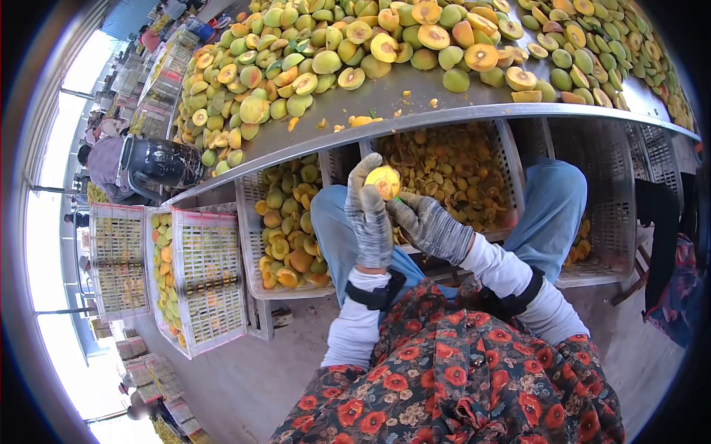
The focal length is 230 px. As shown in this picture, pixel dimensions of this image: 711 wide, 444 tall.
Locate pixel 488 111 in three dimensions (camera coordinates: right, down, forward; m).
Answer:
(0.199, -0.162, 0.281)

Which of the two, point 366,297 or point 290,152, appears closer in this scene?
point 366,297

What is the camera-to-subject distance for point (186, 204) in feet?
3.917

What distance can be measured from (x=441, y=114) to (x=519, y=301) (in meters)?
0.287

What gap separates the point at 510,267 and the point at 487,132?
1.448 feet

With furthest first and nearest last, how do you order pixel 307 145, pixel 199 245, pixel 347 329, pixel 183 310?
pixel 199 245 → pixel 183 310 → pixel 307 145 → pixel 347 329

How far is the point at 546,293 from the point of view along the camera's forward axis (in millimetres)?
208

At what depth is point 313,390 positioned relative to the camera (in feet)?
0.684

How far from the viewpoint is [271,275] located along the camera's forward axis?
64.2cm

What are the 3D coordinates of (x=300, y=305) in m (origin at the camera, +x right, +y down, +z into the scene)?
(-0.248, 0.373, 0.890)

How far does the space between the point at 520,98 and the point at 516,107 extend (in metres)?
0.034

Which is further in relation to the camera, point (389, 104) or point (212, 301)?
point (212, 301)

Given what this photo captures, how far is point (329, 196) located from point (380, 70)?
278 mm

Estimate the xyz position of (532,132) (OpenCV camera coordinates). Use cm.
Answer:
(50.5, -24.7, 48.6)

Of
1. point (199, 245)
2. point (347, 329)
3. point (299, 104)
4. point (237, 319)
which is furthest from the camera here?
point (237, 319)

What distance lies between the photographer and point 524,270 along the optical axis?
225 mm

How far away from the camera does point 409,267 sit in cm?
42.9

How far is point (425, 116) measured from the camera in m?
0.313

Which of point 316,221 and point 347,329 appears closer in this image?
point 347,329

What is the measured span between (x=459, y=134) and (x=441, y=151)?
77 millimetres

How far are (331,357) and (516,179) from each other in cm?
49.4

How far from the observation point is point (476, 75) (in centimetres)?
32.9

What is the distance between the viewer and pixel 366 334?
30.2 cm
